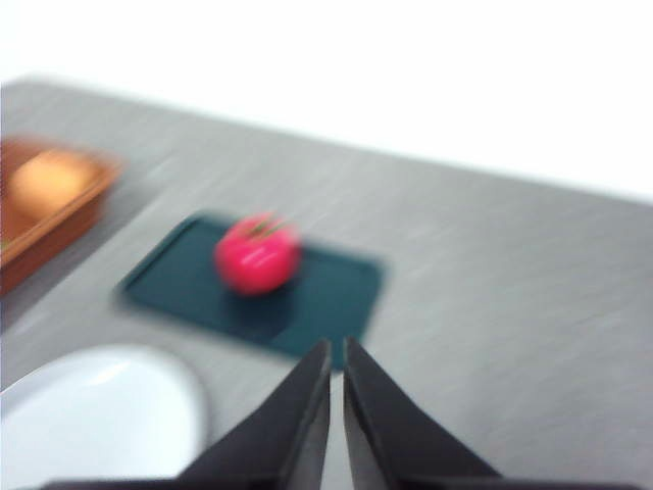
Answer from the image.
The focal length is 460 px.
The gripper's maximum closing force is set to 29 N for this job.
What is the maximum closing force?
The maximum closing force is 29 N.
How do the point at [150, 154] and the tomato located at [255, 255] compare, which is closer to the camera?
the tomato located at [255, 255]
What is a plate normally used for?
It is used for holding or serving food.
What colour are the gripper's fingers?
Black
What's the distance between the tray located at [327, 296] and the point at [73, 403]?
249 mm
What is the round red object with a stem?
A tomato
